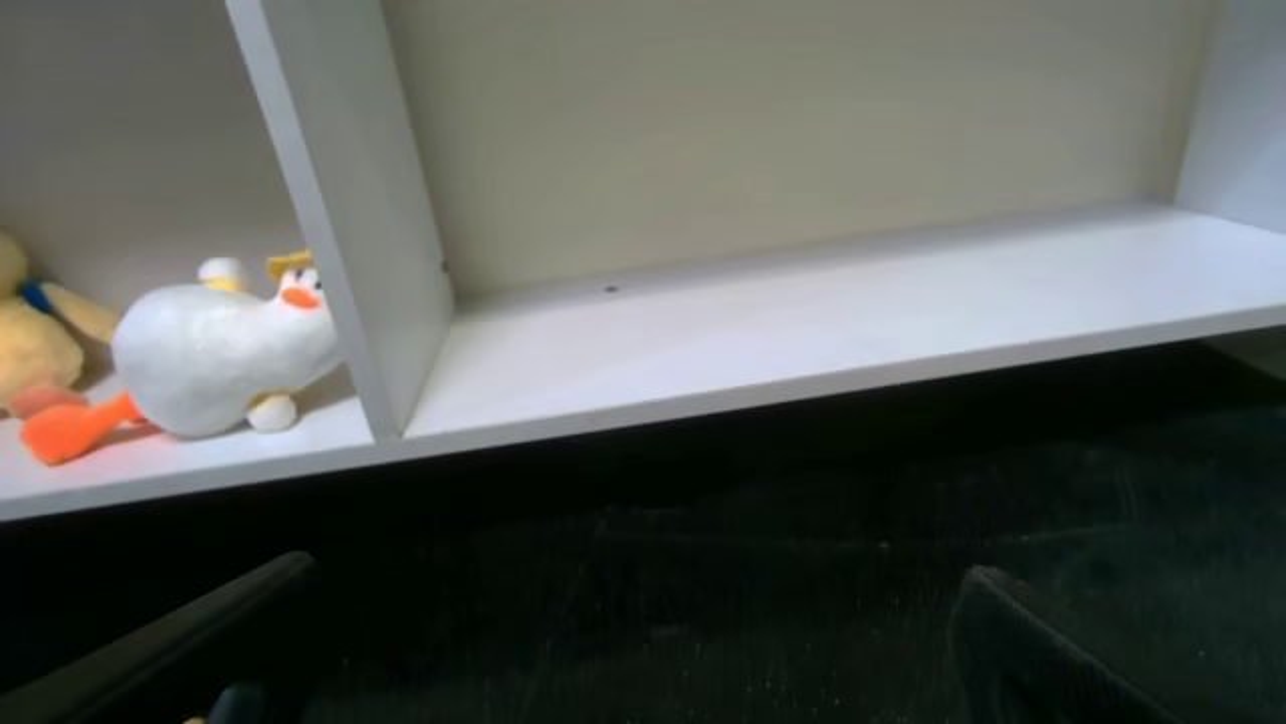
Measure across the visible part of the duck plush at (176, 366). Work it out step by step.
Real size ≈ 6.9 cm
Edge pixels: (165, 289), (186, 434)
Apparent size = √((186 − 165)² + (434 − 289)²) = 147 px
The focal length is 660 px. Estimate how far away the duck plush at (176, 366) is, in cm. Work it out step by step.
Depth = focal length × real size ÷ apparent size = 660 × 6.9 ÷ 147 = 31.0 cm
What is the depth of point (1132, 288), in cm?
36.2
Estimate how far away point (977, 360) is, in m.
0.327
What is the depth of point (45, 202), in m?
0.374
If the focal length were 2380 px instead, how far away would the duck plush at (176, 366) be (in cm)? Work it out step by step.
Depth = focal length × real size ÷ apparent size = 2380 × 6.9 ÷ 147 = 111.7 cm
